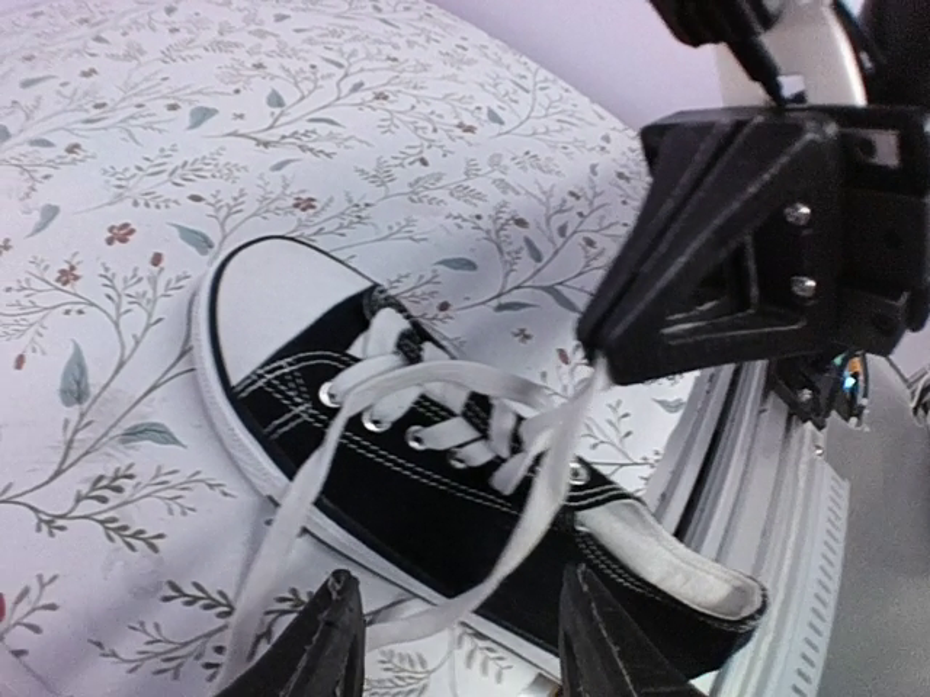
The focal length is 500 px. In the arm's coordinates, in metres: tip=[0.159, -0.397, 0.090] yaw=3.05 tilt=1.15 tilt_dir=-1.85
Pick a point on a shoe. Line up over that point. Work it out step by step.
Shoe: at (454, 490)
Where the gripper would land: (374, 624)
Gap right in the image ≈ 0.020 m
Gap up in the image ≈ 0.046 m
Image right, in the arm's axes = (cos(yaw), sin(yaw)) = (cos(3.05), sin(3.05)) = (-0.996, 0.091)
Image up, in the arm's axes = (-sin(yaw), cos(yaw)) = (-0.091, -0.996)
Move = gap right × image right + gap up × image up = 0.020 × (-0.996, 0.091) + 0.046 × (-0.091, -0.996) = (-0.024, -0.044) m
New position = tip + move = (0.159, -0.397) + (-0.024, -0.044) = (0.135, -0.441) m
Length of the move = √((-0.024)² + (-0.044)²) = 0.050 m
Already lined up (within 0.02 m)? 0.050 ≥ 0.02, so no
